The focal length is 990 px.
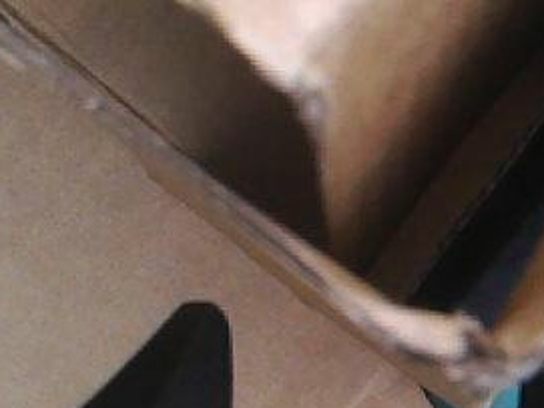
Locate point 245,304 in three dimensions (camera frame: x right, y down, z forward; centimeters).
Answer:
(-0.6, 2.5, 25.8)

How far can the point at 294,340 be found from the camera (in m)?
0.254

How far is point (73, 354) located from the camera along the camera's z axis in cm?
26.4

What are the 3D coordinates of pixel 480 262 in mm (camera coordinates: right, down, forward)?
(52, 15, 245)

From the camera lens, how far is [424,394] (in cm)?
24.6

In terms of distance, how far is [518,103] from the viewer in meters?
0.246

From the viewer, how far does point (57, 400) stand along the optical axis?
26.2 cm

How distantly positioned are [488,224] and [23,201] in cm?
12.4

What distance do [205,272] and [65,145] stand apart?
5.3 cm

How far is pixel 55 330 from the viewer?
266 mm

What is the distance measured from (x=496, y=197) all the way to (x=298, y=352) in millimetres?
63

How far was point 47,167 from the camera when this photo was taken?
0.275m

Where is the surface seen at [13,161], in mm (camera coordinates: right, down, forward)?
(-70, -12, 277)

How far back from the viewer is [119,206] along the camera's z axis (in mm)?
269

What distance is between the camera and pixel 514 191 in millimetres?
245
